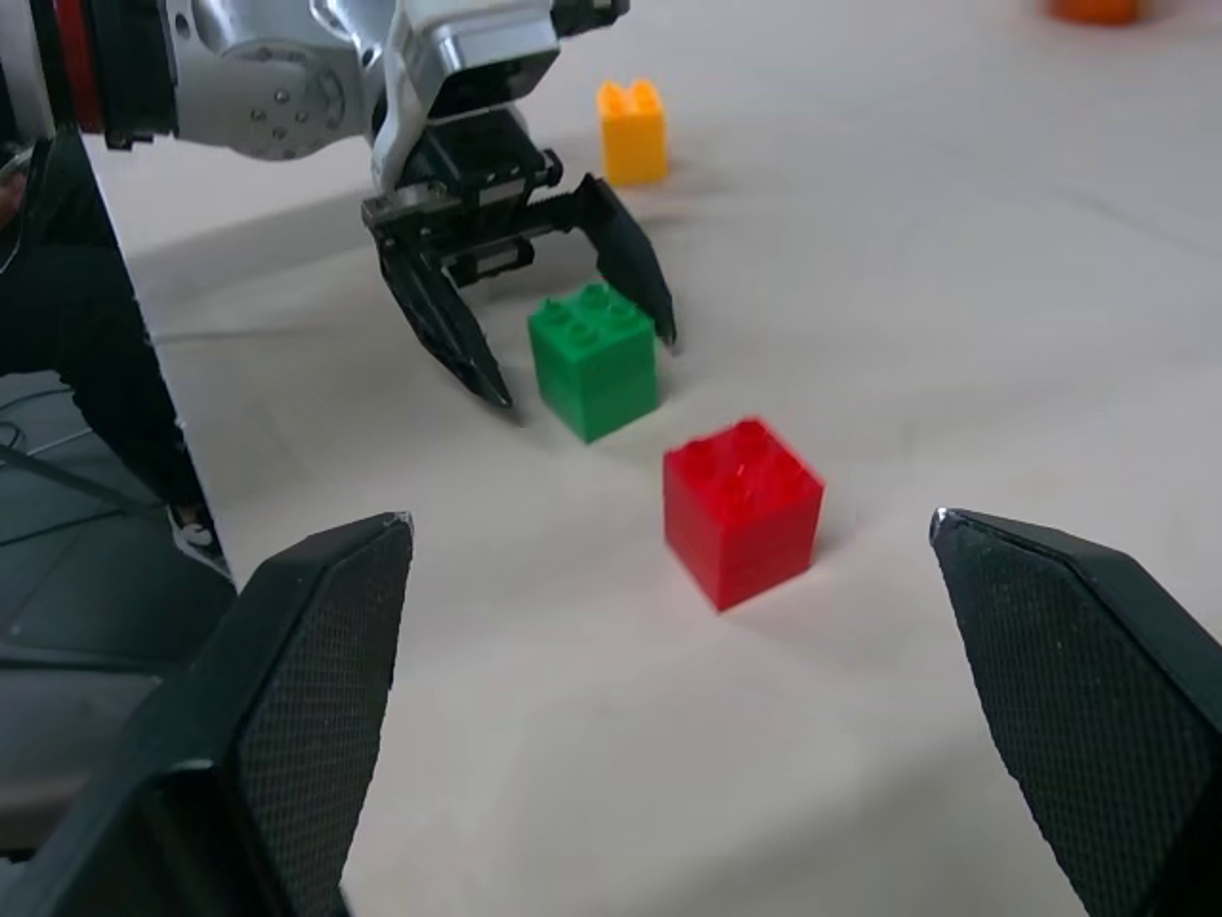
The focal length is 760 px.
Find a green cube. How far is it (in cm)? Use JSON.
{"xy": [592, 339], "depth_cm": 23.3}
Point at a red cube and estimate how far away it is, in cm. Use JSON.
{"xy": [745, 501], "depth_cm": 18.3}
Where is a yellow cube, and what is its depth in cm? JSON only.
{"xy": [631, 113], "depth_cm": 35.5}
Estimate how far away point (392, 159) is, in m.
0.257
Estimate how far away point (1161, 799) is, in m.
0.061
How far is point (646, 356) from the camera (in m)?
0.245
